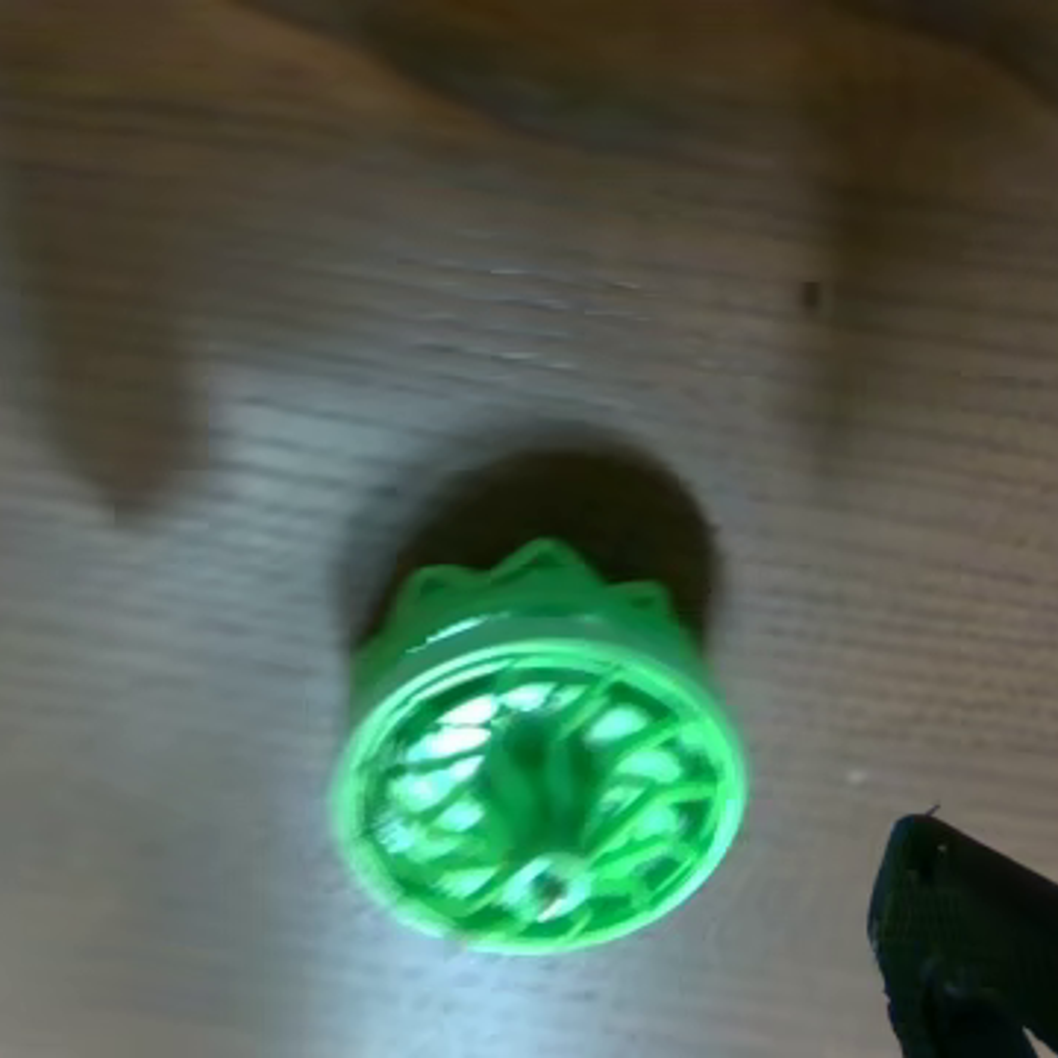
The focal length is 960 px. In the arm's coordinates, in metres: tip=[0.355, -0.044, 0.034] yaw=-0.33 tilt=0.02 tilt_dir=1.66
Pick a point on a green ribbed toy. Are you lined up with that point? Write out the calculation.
Green ribbed toy: at (545, 783)
Spot straight below the gripper: (397, 747)
Offset right in the image ≈ 0.016 m
Offset up in the image ≈ -0.001 m
Image right, in the arm's axes = (cos(yaw), sin(yaw)) = (cos(-0.33), sin(-0.33)) = (0.946, -0.324)
Image up, in the arm's axes = (-sin(yaw), cos(yaw)) = (0.324, 0.946)
Move = offset right × image right + offset up × image up = 0.016 × (0.946, -0.324) + (-0.001) × (0.324, 0.946) = (0.015, -0.006) m
Target = tip + move = (0.355, -0.044) + (0.015, -0.006) = (0.370, -0.050) m
Length of the move = √(0.015² + (-0.006)²) = 0.016 m
Lined up (within 0.02 m)? 0.016 < 0.02, so yes
